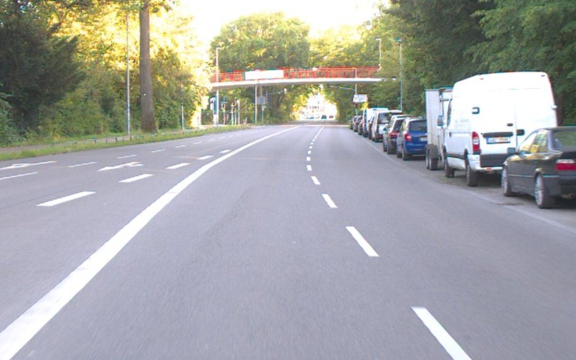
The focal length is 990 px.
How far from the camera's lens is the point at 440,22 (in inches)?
1588

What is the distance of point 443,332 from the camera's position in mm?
7269

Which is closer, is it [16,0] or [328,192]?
[328,192]

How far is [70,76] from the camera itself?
5049 centimetres

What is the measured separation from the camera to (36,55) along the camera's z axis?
48.9 metres

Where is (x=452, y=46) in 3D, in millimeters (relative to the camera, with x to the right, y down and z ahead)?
(6586, -5109, 39666)

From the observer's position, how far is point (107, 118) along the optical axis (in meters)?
69.4

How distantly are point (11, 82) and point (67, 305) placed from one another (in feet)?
138

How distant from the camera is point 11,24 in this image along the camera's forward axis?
4884 centimetres

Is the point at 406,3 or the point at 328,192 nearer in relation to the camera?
the point at 328,192

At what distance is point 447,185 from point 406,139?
40.6 feet

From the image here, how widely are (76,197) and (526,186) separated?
8.35 metres

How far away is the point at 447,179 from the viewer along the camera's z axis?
25735mm

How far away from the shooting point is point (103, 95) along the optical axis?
69311mm

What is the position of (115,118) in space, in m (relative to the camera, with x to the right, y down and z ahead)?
(-12.40, -4.18, 70.63)

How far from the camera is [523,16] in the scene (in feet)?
85.7

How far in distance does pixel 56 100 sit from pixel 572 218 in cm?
3969

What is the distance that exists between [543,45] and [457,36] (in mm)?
12793

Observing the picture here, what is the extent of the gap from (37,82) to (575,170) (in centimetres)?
3674

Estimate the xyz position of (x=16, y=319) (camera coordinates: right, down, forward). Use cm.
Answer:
(-203, 100, 744)
